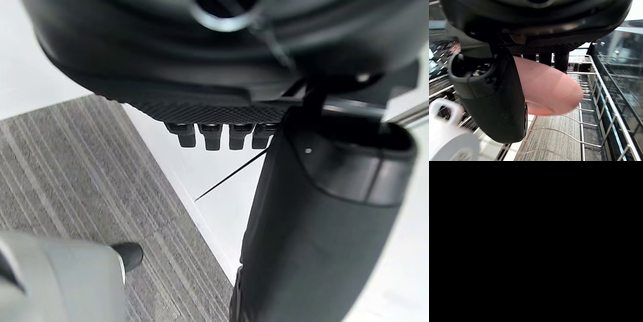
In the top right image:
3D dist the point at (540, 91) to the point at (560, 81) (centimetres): 2.1
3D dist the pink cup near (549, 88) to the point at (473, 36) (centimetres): 7.0
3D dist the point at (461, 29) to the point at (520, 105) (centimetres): 5.2
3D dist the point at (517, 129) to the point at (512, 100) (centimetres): 2.6
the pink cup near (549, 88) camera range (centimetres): 9.6
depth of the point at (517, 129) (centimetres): 7.3
